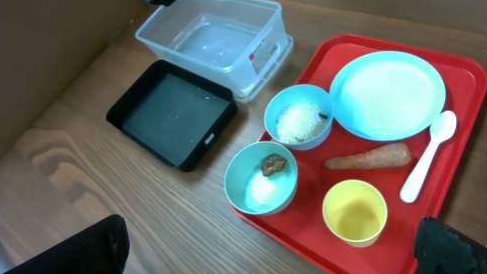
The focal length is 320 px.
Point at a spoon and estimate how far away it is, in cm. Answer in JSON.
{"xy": [444, 125], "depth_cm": 48.9}
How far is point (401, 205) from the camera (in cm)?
45.7
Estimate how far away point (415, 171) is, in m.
0.468
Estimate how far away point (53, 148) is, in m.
0.758
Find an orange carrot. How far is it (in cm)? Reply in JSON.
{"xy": [390, 155], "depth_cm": 46.9}
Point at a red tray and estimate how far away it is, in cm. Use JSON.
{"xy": [375, 268], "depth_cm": 42.5}
